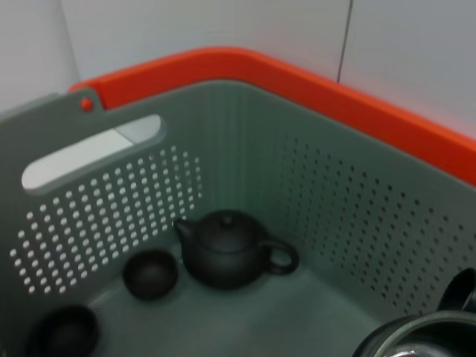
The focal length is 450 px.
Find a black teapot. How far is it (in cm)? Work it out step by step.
Pixel: (227, 247)
Opposite edges: (183, 259), (273, 240)
Size in the image = √((273 − 183)² + (259 − 240)²) = 92 px
Real size ≈ 8.5 cm
Depth = focal length × real size / size in the image = 450 × 8.5 / 92 = 41.6 cm
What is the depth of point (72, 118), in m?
0.32
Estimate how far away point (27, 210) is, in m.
0.32
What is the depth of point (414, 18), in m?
0.26
